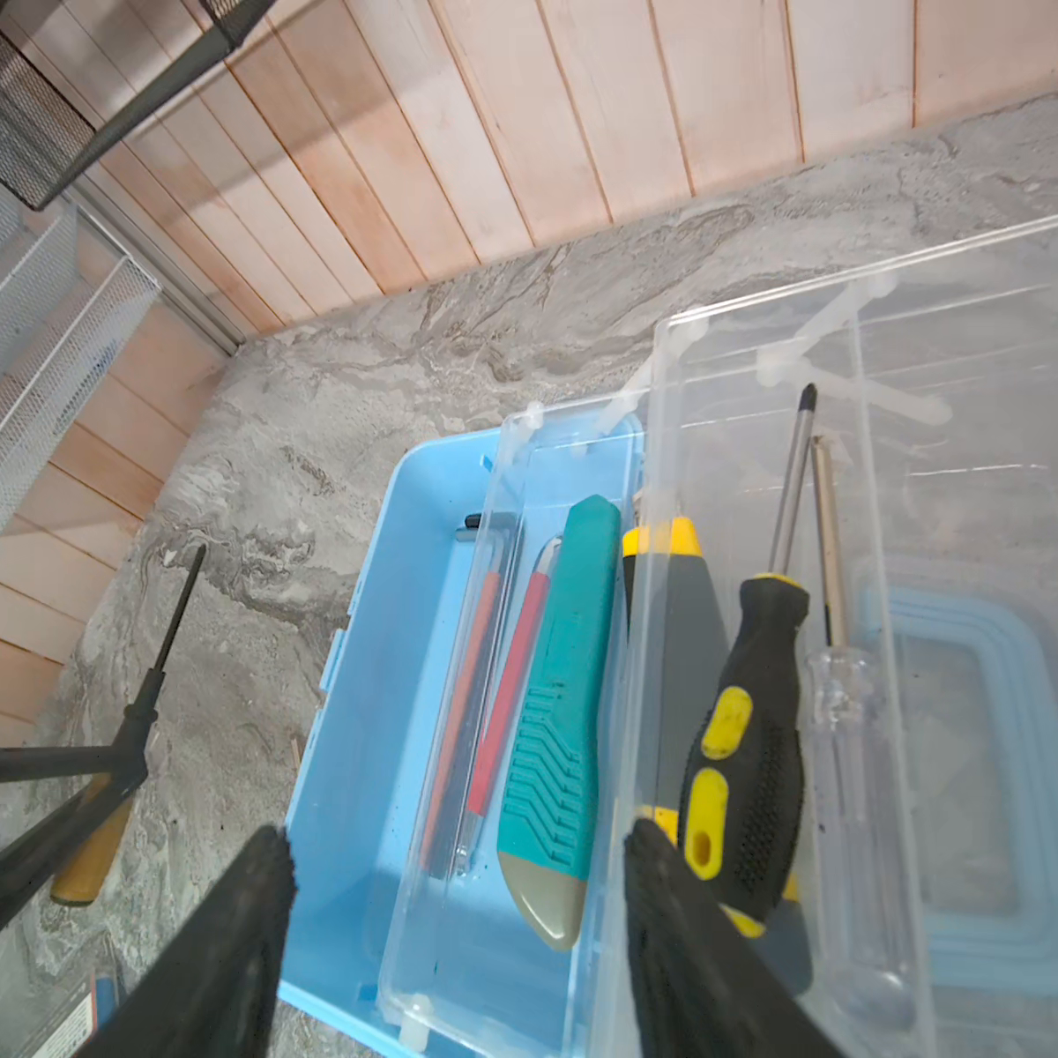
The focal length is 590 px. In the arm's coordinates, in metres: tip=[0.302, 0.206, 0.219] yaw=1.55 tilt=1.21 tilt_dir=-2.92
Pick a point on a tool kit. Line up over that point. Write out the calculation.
Tool kit: pixel (948, 699)
Going straight down, the gripper lands at: (723, 949)
Offset right in the picture ≈ 0.105 m
Offset up in the picture ≈ 0.071 m
Picture right, in the arm's axes = (cos(yaw), sin(yaw)) = (cos(1.55), sin(1.55)) = (0.021, 1.000)
Picture up, in the arm's axes = (-sin(yaw), cos(yaw)) = (-1.000, 0.021)
Move = offset right × picture right + offset up × picture up = 0.105 × (0.021, 1.000) + 0.071 × (-1.000, 0.021) = (-0.069, 0.106) m
Target = tip + move = (0.302, 0.206) + (-0.069, 0.106) = (0.233, 0.312) m
Distance to move = √((-0.069)² + 0.106²) = 0.126 m
Lined up to begin with (within 0.02 m)? 0.126 ≥ 0.02, so no
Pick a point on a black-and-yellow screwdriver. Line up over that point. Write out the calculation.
Black-and-yellow screwdriver: pixel (742, 791)
Going straight down, the gripper lands at: (723, 949)
Offset right in the picture ≈ 0.038 m
Offset up in the picture ≈ 0.020 m
Picture right, in the arm's axes = (cos(yaw), sin(yaw)) = (cos(1.55), sin(1.55)) = (0.021, 1.000)
Picture up, in the arm's axes = (-sin(yaw), cos(yaw)) = (-1.000, 0.021)
Move = offset right × picture right + offset up × picture up = 0.038 × (0.021, 1.000) + 0.020 × (-1.000, 0.021) = (-0.019, 0.038) m
Target = tip + move = (0.302, 0.206) + (-0.019, 0.038) = (0.283, 0.244) m
Distance to move = √((-0.019)² + 0.038²) = 0.042 m
Lined up to begin with (within 0.02 m)? 0.042 ≥ 0.02, so no
